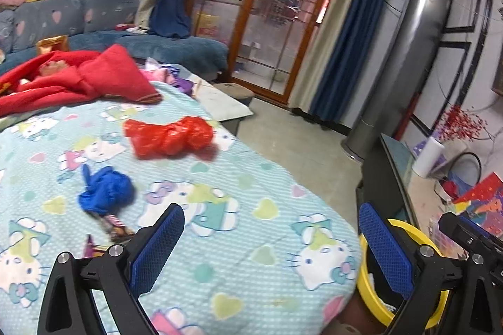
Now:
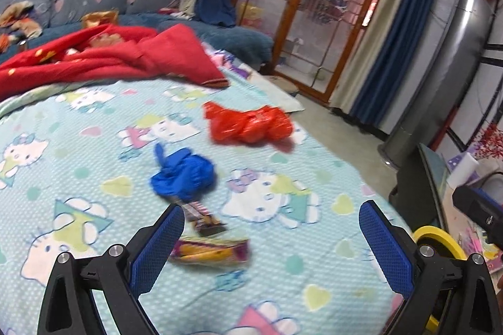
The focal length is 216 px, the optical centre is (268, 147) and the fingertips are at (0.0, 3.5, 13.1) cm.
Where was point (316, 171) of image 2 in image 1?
[238, 176]
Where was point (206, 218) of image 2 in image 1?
[118, 229]
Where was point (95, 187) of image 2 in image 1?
[38, 207]
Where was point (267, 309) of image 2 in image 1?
[175, 316]
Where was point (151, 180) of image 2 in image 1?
[79, 198]
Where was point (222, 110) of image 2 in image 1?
[140, 126]
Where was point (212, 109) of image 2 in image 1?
[131, 126]
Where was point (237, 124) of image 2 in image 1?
[157, 138]
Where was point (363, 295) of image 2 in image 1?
[281, 304]
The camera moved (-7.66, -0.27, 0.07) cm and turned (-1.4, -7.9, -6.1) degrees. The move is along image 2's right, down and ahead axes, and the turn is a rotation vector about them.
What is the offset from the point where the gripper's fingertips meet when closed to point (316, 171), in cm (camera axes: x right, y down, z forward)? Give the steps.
Same point in image 1: (238, 176)
Lens distortion: small
With the camera's turn undone = (238, 176) rotated by (1.4, 7.9, 6.1) degrees = (265, 169)
Shift in x = 265 - 316 = -51 px
Pixels from centre = 265 - 268 = -3 px
Depth = (focal length * move right - pixels from centre * move ahead) / shift = (216 * (-7.66) - (-3) * 0.07) / (-51) = (-1654.56 - (-0.21)) / (-51) = -1654.35 / (-51) = 32.4 cm
Right of the camera = (x - centre x) * depth / focal length = (316 - 268) * 32.4 / 216 = 7.2 cm
Down from the camera = (y - centre y) * depth / focal length = (171 - 147) * 32.4 / 216 = 3.6 cm
From the fingertips = (right, down, depth) - fingertips = (7.2, 3.6, 32.4) - (0.0, 3.5, 13.1) = (7.2, 0.1, 19.3) cm
If I closed now, would that point be between the fingertips? no
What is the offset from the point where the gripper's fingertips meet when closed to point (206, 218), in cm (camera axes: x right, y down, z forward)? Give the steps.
Same point in image 1: (118, 229)
Lens distortion: too large to triangulate
Depth: about 18.7 cm
Right of the camera: about -5.8 cm
Down from the camera: about 6.5 cm
From the fingertips = (right, down, depth) - fingertips = (-5.8, 6.5, 18.7) - (0.0, 3.5, 13.1) = (-5.8, 3.0, 5.6) cm
If I closed now, would that point be between the fingertips? no
